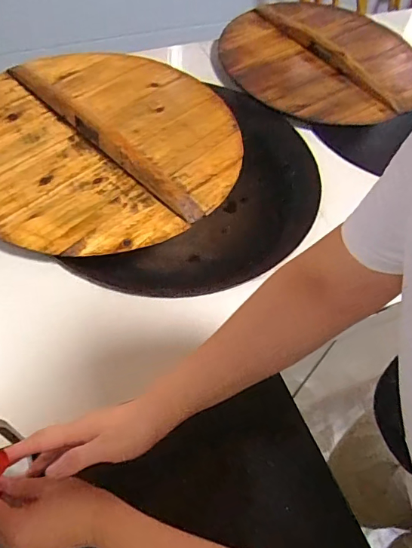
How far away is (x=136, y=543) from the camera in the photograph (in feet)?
1.272

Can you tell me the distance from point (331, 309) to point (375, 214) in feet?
0.329

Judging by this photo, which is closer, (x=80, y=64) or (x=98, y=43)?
(x=80, y=64)

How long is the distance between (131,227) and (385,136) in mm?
614

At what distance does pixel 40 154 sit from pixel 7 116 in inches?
5.34

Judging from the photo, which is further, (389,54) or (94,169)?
(389,54)

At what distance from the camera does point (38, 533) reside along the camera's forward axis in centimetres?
39.8

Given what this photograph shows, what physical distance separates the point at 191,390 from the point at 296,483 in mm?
277

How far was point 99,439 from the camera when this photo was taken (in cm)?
42.3

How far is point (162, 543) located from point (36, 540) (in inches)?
4.48

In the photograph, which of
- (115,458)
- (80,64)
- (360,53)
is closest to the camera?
(115,458)

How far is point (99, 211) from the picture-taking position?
2.490ft

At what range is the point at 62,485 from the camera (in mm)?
423

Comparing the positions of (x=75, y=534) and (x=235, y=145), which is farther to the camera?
(x=235, y=145)

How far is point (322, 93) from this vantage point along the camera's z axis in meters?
0.988

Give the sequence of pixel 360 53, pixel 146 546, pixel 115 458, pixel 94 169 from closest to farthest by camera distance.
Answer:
1. pixel 146 546
2. pixel 115 458
3. pixel 94 169
4. pixel 360 53

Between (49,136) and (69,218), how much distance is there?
0.660ft

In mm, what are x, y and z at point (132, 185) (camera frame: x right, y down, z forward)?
(-130, -155, 799)

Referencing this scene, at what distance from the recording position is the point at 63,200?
766mm

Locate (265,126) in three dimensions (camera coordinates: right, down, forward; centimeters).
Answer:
(12.7, -31.7, 97.7)

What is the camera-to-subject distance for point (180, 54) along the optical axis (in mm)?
1104

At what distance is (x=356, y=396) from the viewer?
1.461 m

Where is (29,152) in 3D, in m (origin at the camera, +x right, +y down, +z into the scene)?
(-0.320, -0.221, 0.823)
